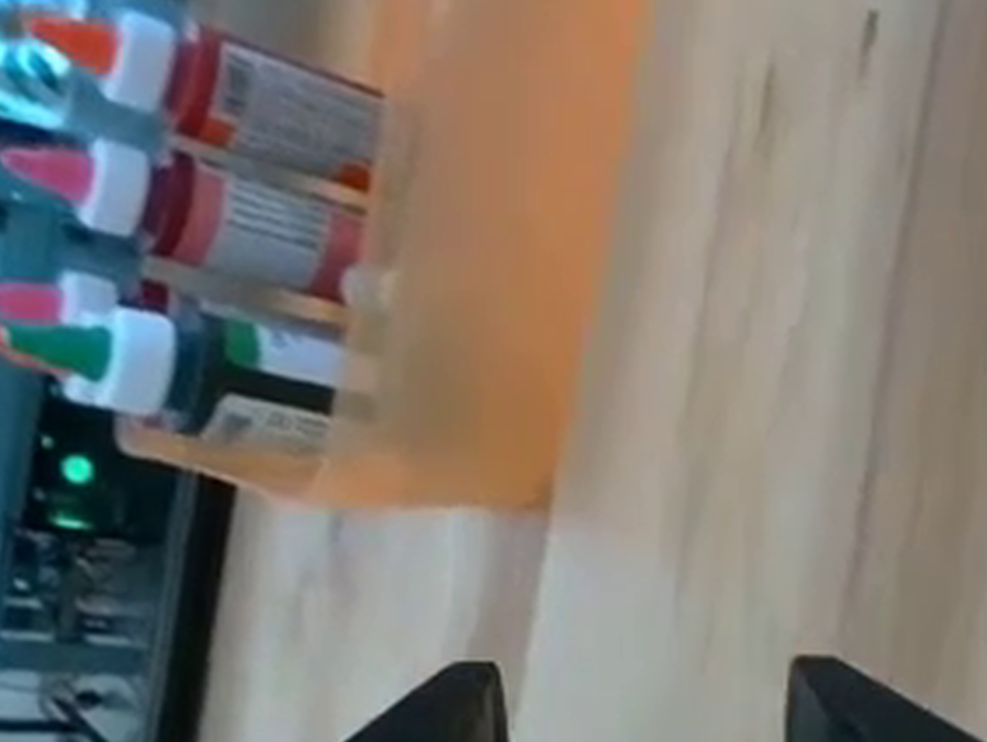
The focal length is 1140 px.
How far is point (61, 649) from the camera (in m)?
2.888
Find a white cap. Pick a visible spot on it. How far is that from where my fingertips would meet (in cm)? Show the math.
Where the fingertips would meet: at (647, 716), depth ~ 11.0 cm
White cap: at (134, 82), depth ~ 33.9 cm
Forward = object depth - fingertip depth = 33.9 - 11.0 = 22.9 cm
Right of the fingertips ~ -13.3 cm
Down from the fingertips ~ -15.0 cm
Total distance = sqrt(forward**2 + right**2 + down**2) = sqrt(22.9**2 + (-13.3)**2 + (-15.0)**2) = 30.4 cm
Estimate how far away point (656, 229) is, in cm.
27.3
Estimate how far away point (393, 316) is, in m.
0.252
